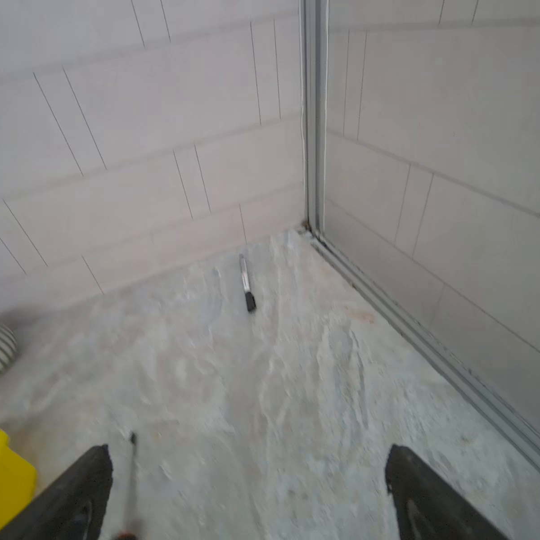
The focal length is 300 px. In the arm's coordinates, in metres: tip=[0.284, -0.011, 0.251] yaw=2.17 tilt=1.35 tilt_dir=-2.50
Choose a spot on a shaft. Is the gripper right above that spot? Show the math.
Shaft: at (132, 463)
Where the gripper would land: below the image
Offset right in the image ≈ -0.179 m
Offset up in the image ≈ 0.093 m
Image right, in the arm's axes = (cos(yaw), sin(yaw)) = (cos(2.17), sin(2.17)) = (-0.564, 0.826)
Image up, in the arm's axes = (-sin(yaw), cos(yaw)) = (-0.826, -0.564)
Move = offset right · image right + offset up · image up = -0.179 · (-0.564, 0.826) + 0.093 · (-0.826, -0.564) = (0.024, -0.200) m
New position = tip + move = (0.284, -0.011) + (0.024, -0.200) = (0.308, -0.211) m
Distance to move = √(0.024² + (-0.200)²) = 0.201 m
Lined up (within 0.02 m)? 0.201 ≥ 0.02, so no
